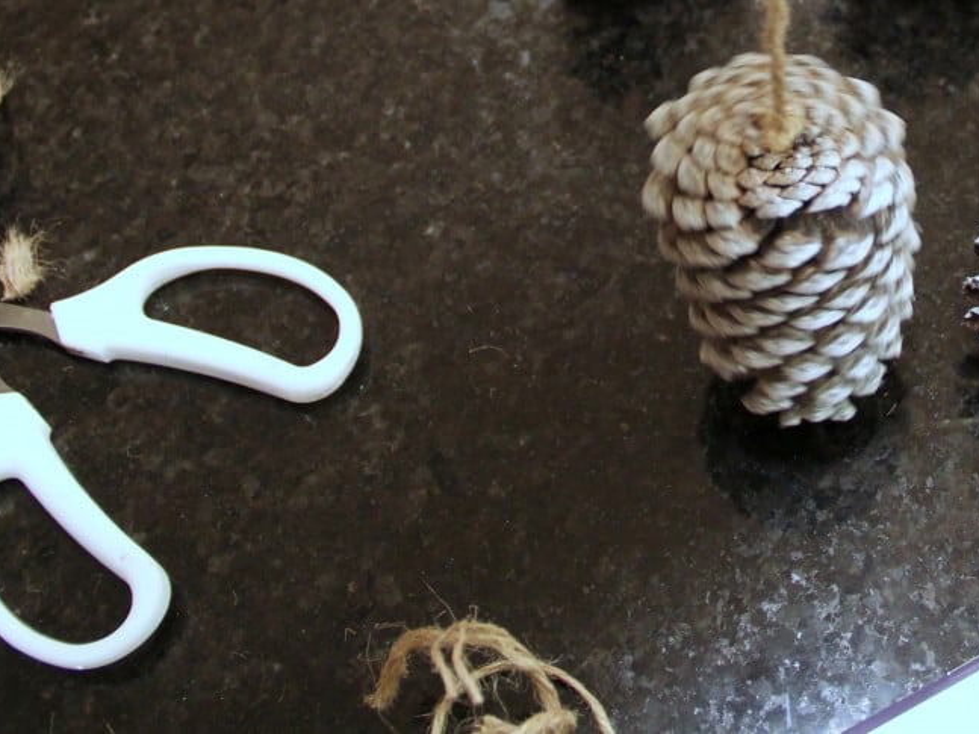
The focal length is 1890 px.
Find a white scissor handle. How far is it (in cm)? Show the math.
Location: (206, 351)
Edges: (52, 307), (360, 339)
Apparent size = √((360 - 52)² + (339 - 307)²) = 310 px
True size ≈ 9.0 cm
Distance = focal length × true size / apparent size = 1890 × 9.0 / 310 = 54.9 cm
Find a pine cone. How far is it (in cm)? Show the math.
Location: (789, 233)
Edges: (745, 56), (829, 416)
Apparent size = √((829 - 745)² + (416 - 56)²) = 370 px
True size ≈ 9.1 cm
Distance = focal length × true size / apparent size = 1890 × 9.1 / 370 = 46.5 cm
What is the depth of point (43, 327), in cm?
55.0
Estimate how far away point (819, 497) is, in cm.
53.3
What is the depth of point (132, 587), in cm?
52.3
